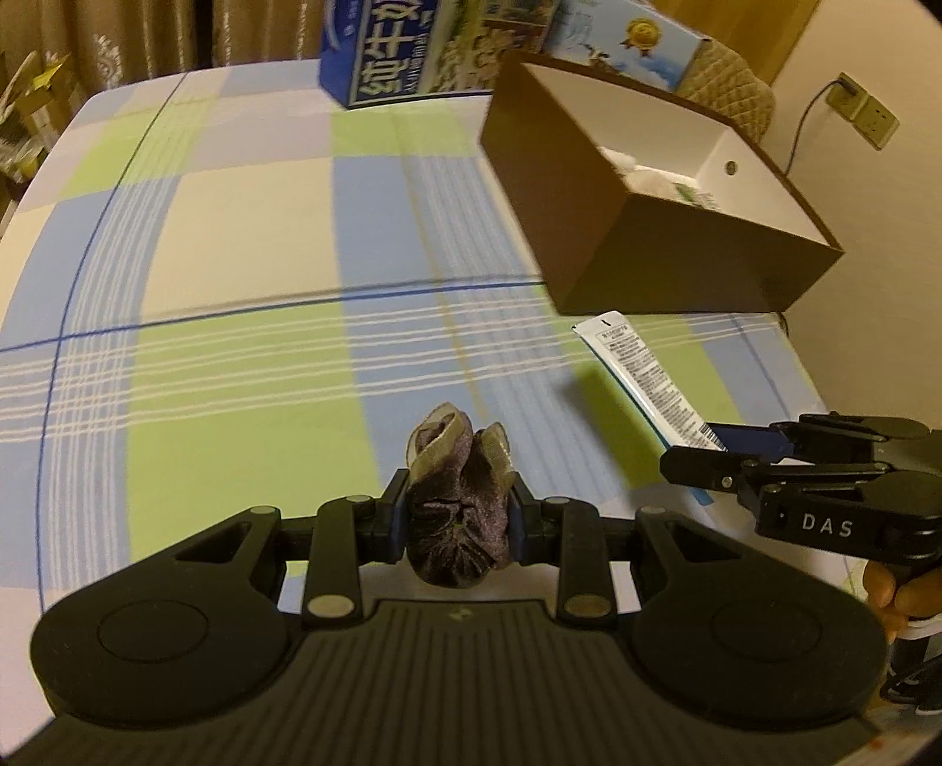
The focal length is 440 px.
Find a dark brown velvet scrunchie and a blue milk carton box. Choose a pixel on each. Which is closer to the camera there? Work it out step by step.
Dark brown velvet scrunchie: at (459, 469), depth ~ 13.3 cm
Blue milk carton box: at (384, 52), depth ~ 37.3 cm
Compare the depths: 13.3 < 37.3
Closer: dark brown velvet scrunchie
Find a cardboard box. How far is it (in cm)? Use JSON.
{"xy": [610, 246], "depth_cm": 26.5}
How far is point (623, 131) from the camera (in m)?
0.445
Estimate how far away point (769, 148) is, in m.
0.715
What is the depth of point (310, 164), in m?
0.354
